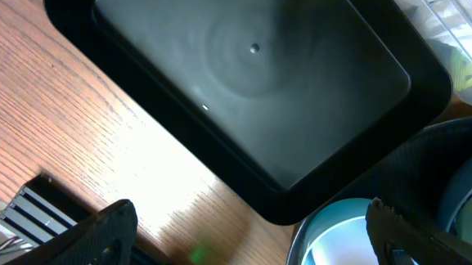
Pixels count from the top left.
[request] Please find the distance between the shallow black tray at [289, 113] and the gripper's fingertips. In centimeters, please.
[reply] 16.2 centimeters
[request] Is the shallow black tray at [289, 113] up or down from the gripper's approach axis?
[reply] down
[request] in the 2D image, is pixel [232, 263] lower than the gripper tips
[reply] yes
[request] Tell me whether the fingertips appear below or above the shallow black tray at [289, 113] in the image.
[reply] below
